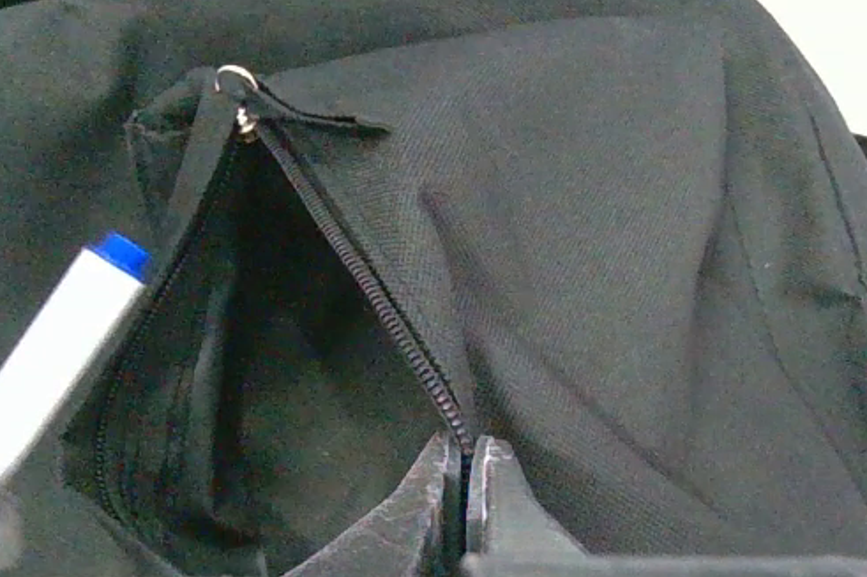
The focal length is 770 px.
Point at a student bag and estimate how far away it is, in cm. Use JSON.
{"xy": [625, 207], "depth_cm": 20.7}
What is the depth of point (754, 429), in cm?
21.9
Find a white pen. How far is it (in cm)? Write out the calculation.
Position in the image: (52, 366)
Opposite edges: (23, 334), (81, 374)
Span in the image = sqrt((81 - 23)^2 + (374 - 334)^2) = 70 px
Physical span: about 1.2 cm
Depth = focal length * physical span / span in the image = 770 * 1.2 / 70 = 13.2 cm
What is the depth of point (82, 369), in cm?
13.2
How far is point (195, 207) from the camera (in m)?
0.179
